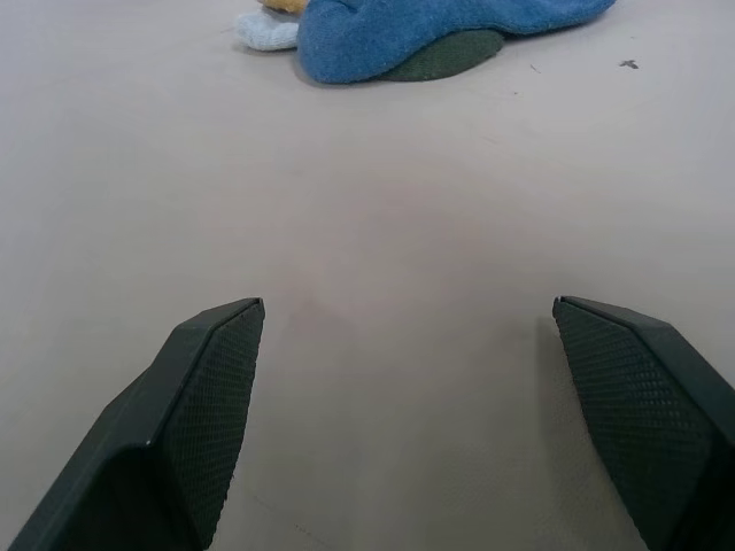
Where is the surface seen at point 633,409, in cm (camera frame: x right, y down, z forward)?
(4.2, 2.1, 7.1)

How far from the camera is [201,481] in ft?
0.22

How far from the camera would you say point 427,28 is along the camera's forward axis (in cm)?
20.2

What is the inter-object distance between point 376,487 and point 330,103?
16.1 cm

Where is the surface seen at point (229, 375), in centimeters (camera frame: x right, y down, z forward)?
(-2.4, 1.7, 7.7)

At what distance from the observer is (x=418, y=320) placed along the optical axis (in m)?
0.11

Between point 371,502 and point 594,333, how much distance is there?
5.2 centimetres

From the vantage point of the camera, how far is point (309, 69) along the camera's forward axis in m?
0.22

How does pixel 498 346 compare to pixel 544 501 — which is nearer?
pixel 544 501

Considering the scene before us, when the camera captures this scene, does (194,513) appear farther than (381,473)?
No

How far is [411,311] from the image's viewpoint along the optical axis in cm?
11.0

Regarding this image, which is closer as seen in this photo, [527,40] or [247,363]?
[247,363]

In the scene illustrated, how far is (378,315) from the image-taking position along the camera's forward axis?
11.1 cm

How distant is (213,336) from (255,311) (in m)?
0.02

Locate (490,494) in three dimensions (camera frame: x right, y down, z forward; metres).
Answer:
(0.022, 0.039, 0.081)

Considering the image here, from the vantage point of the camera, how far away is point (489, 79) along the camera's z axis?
19.0cm

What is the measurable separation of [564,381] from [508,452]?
21mm

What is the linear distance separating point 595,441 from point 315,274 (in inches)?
2.97

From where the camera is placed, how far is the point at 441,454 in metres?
0.09

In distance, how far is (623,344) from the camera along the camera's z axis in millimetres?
74

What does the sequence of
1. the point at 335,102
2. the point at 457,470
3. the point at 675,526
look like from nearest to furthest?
the point at 675,526 < the point at 457,470 < the point at 335,102

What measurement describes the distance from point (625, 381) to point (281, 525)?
64 mm

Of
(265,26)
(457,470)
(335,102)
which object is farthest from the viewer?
(265,26)
